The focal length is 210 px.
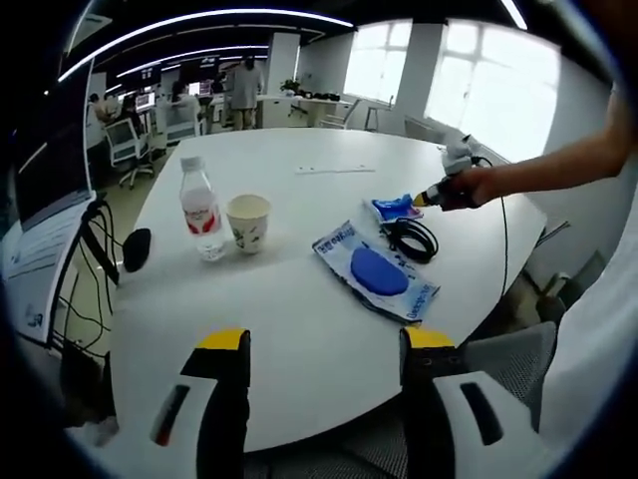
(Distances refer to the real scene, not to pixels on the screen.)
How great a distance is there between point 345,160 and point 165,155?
134.34 inches

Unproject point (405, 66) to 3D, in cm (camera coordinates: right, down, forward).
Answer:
(130.4, -281.9, 238.9)

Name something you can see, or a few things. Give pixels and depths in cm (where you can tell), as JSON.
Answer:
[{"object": "tissue pack", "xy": [395, 208], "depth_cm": 47.7}, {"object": "coiled black cable", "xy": [409, 239]}, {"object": "paper cup", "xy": [248, 222], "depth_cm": 28.9}, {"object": "round white table", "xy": [299, 329], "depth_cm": 25.9}, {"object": "flat blue-and-white plastic package", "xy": [377, 273], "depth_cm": 33.3}, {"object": "clear water bottle", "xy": [203, 222]}]

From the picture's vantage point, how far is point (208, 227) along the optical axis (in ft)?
0.879

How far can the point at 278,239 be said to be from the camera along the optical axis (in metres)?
0.378

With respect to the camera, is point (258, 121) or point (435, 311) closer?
point (435, 311)

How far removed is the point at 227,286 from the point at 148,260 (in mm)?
183

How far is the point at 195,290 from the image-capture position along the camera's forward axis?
270 mm

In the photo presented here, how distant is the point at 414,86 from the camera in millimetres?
2445

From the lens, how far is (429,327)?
10.99 inches

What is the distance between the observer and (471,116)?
6.122 ft

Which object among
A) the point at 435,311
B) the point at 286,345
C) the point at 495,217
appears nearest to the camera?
the point at 286,345

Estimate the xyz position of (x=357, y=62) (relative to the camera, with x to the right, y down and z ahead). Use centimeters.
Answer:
(69.4, -383.7, 334.7)

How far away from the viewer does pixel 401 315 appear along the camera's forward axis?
0.919 feet

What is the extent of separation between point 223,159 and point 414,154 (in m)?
0.949

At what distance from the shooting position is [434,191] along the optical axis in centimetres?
40.7

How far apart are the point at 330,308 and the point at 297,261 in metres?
0.100

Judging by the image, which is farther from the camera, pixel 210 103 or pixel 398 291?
pixel 210 103
